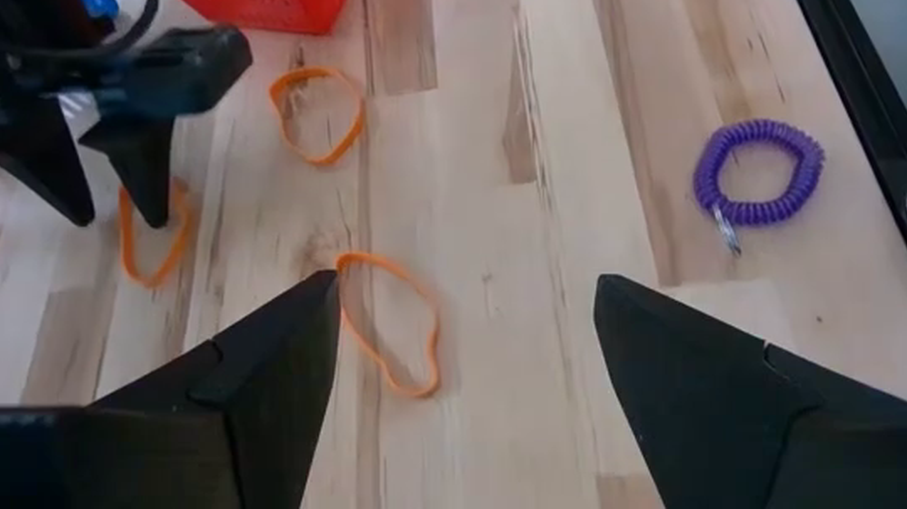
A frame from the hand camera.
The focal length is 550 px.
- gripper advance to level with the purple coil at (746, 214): 116 mm
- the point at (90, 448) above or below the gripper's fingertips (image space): below
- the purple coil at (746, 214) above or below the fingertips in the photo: above
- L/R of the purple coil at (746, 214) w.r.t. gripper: right
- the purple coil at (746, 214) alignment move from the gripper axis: right: 127 mm, down: 23 mm
